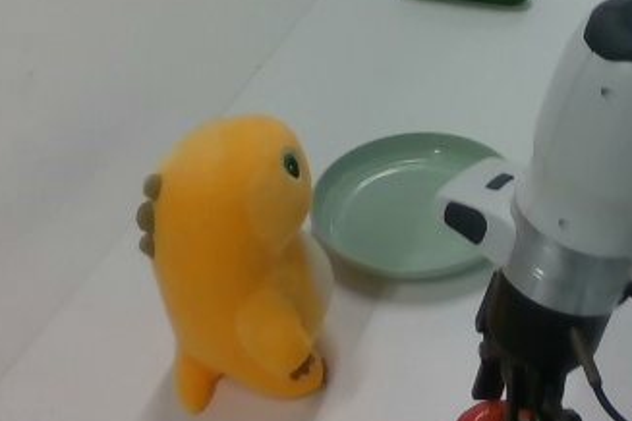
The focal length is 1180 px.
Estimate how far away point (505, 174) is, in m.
0.73
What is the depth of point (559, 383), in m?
0.72
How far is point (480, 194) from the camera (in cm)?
70.8
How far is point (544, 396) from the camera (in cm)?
72.5
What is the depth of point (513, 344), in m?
0.71
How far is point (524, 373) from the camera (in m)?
0.74
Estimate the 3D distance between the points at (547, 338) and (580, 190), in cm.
11.3
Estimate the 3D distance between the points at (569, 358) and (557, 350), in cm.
1.1
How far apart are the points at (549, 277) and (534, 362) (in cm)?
7.2
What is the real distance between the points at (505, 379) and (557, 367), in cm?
4.5
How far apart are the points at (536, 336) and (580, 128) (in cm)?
15.0
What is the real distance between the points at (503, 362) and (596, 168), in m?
0.21
